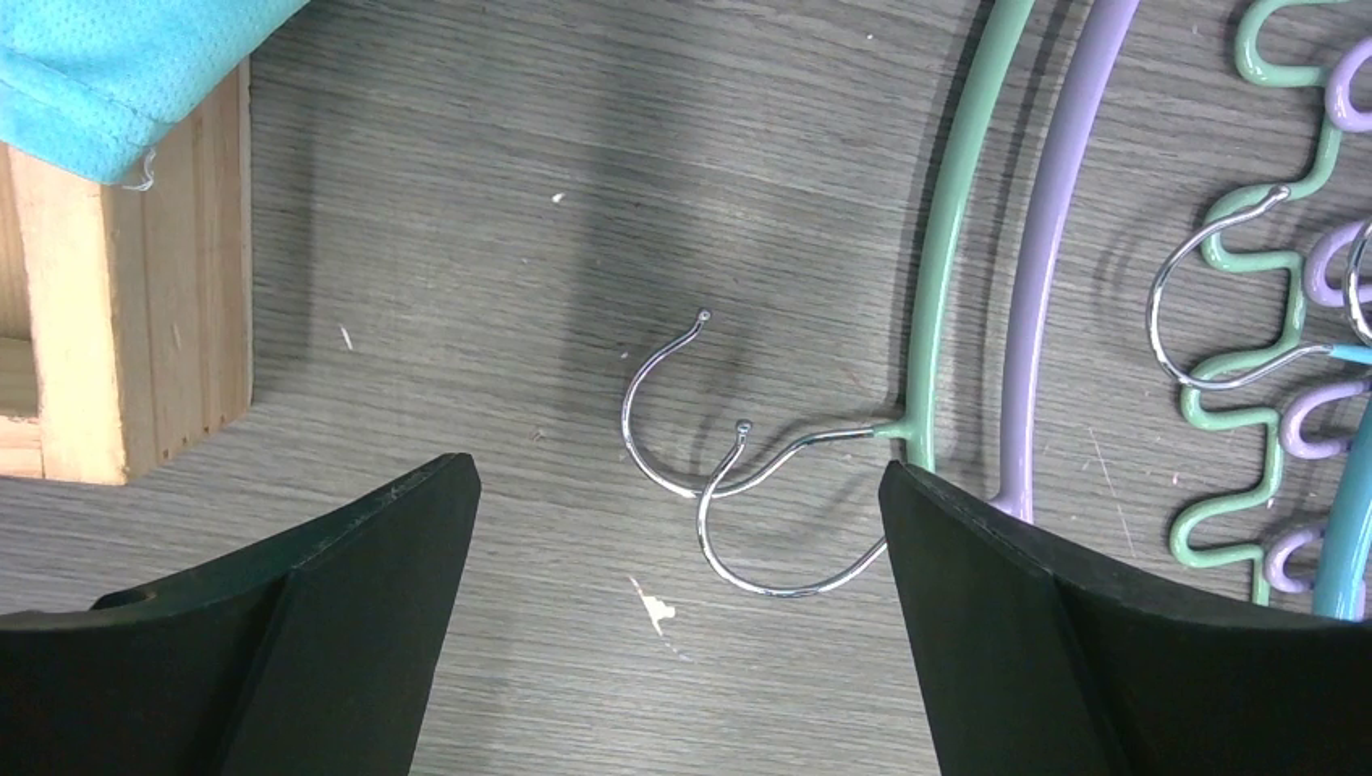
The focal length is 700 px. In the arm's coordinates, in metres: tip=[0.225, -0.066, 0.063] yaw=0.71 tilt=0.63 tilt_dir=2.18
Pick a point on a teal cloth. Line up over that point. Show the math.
Teal cloth: pixel (112, 63)
Where the gripper would land: (662, 409)
Gap right in the image ≈ -0.097 m
Gap up in the image ≈ 0.079 m
Image right, in the arm's axes = (cos(yaw), sin(yaw)) = (cos(0.71), sin(0.71)) = (0.758, 0.652)
Image up, in the arm's axes = (-sin(yaw), cos(yaw)) = (-0.652, 0.758)
Move = gap right × image right + gap up × image up = -0.097 × (0.758, 0.652) + 0.079 × (-0.652, 0.758) = (-0.125, -0.003) m
Target = tip + move = (0.225, -0.066) + (-0.125, -0.003) = (0.100, -0.069) m
Distance to move = √((-0.125)² + (-0.003)²) = 0.125 m
Lined up before moving (within 0.02 m)? 0.125 ≥ 0.02, so no
